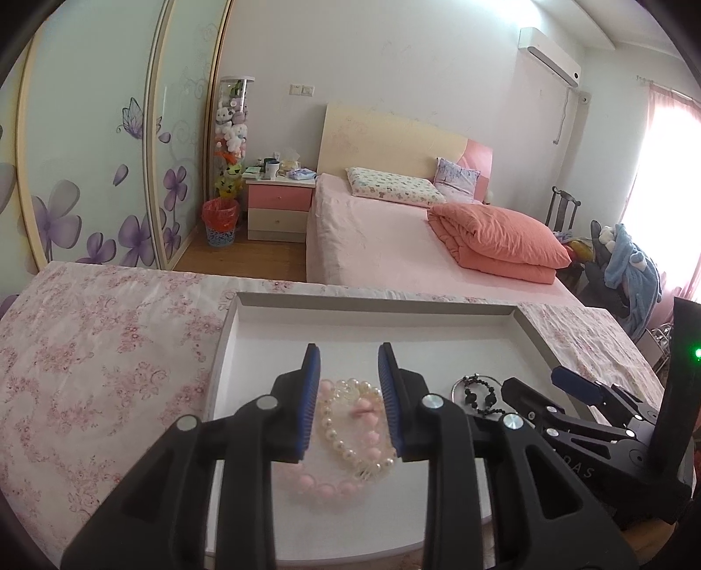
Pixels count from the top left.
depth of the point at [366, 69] 1.54 m
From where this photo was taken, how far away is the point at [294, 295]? 0.24 m
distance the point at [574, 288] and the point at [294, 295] 2.69 m
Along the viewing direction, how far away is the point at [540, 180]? 2.23 m
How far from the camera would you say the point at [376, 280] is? 0.94 m
